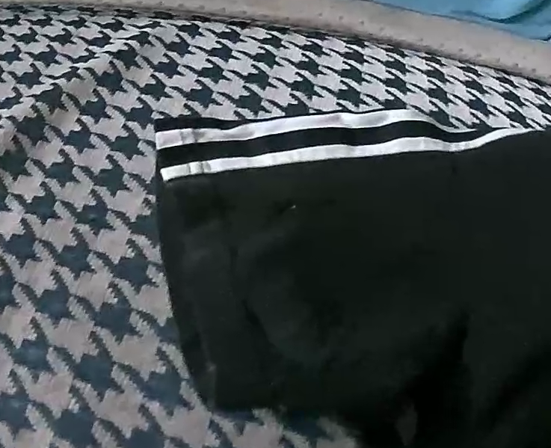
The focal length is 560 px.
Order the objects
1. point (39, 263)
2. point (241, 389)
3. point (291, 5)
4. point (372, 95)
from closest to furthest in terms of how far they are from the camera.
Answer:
1. point (241, 389)
2. point (39, 263)
3. point (372, 95)
4. point (291, 5)

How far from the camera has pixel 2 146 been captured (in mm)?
237

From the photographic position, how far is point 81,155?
0.802 feet

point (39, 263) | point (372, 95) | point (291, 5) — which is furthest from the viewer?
point (291, 5)

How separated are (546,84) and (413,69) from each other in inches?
4.02

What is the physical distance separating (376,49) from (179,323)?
0.729 ft

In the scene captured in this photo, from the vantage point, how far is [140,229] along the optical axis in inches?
8.70

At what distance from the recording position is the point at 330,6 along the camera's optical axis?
0.335 m

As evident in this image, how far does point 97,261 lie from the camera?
20.8cm

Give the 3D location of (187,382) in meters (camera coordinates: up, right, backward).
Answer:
(-0.053, -0.030, -0.182)

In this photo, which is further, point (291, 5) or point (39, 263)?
point (291, 5)

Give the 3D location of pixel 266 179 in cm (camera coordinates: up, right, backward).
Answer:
(1.8, -0.3, -22.3)

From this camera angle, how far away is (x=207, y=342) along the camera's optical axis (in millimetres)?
178

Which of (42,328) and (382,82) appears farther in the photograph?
(382,82)

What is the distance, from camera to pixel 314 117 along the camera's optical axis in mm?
261

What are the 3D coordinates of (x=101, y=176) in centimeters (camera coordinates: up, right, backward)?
(2.2, -7.6, -23.7)

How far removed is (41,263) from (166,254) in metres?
0.050

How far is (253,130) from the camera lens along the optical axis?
25.4 centimetres

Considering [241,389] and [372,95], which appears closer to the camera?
[241,389]

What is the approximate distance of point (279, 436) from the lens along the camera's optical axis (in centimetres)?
17.3

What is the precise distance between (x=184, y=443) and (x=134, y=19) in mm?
264

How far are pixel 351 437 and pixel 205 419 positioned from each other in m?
0.049

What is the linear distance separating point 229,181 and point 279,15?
156 millimetres
